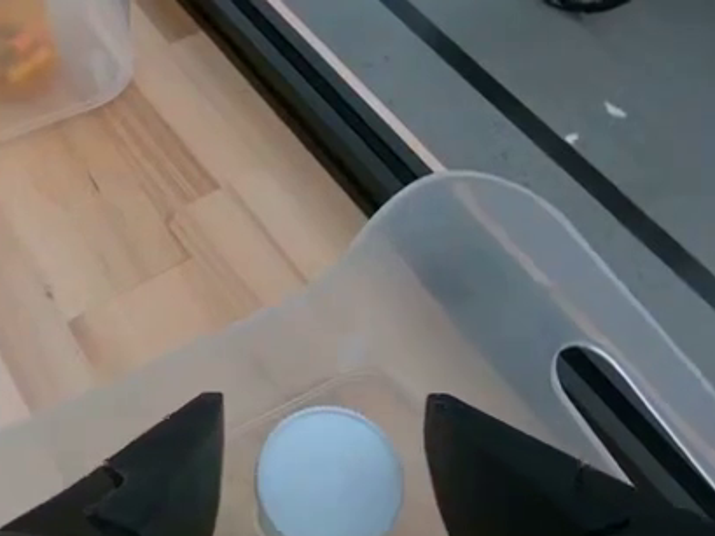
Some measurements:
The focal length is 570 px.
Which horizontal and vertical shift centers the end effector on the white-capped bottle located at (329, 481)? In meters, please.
0.002 meters left and 0.004 meters down
